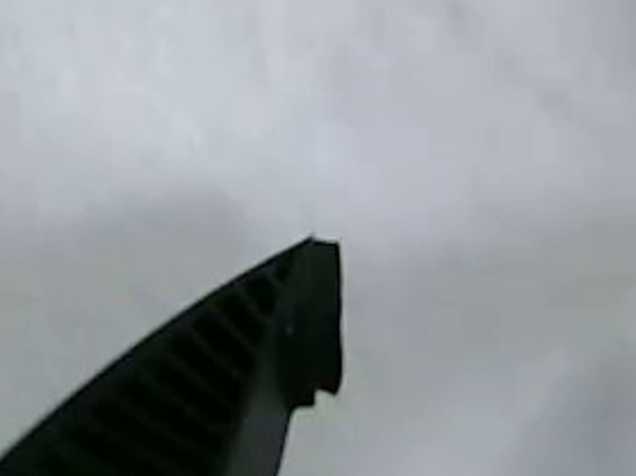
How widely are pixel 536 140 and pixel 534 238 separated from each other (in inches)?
0.53

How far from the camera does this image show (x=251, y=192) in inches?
5.66

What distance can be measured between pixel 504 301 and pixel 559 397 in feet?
0.05

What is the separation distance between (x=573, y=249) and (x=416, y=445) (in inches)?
1.30

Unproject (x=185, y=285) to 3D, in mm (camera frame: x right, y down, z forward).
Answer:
(-18, 6, 144)

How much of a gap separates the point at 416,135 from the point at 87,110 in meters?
0.05

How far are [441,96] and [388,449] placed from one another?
0.156 ft

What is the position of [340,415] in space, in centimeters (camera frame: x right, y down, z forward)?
(0.3, 2.3, 13.8)

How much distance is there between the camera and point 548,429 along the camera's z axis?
0.447ft

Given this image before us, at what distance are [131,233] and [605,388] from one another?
0.07 m

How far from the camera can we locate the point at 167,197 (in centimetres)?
14.3

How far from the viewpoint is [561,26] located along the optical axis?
0.14 meters

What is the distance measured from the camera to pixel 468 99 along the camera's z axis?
14.1 cm

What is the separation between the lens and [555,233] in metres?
0.14

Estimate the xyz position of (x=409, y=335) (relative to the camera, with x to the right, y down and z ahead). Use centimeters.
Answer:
(1.2, 1.3, 13.7)

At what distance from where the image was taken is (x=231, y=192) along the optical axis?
14.2cm

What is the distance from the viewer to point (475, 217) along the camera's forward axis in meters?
0.14

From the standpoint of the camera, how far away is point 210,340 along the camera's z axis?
11.5 cm
